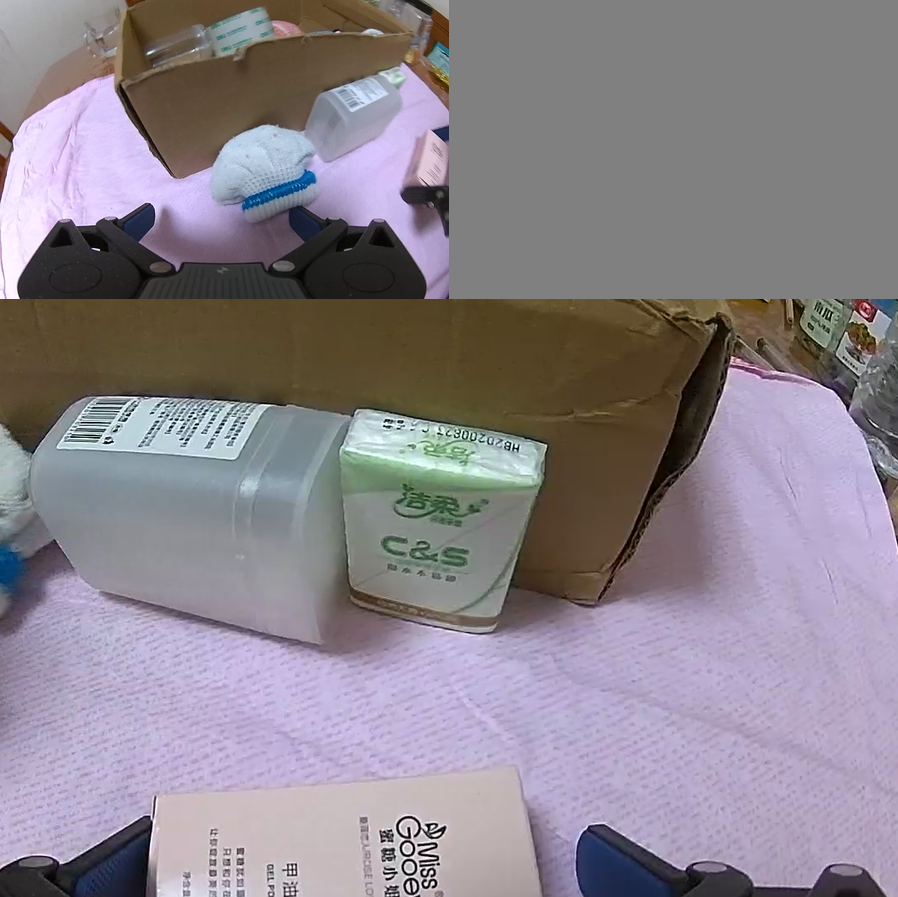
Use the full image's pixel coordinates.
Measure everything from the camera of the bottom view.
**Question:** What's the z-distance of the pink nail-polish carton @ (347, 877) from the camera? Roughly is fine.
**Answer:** 12 centimetres.

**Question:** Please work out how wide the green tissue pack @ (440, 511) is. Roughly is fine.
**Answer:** 4 centimetres.

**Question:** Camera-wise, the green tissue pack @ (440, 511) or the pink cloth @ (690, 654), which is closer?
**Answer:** The green tissue pack.

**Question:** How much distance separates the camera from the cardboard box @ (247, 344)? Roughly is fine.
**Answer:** 13 centimetres.

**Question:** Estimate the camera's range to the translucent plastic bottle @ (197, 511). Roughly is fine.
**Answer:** 14 centimetres.

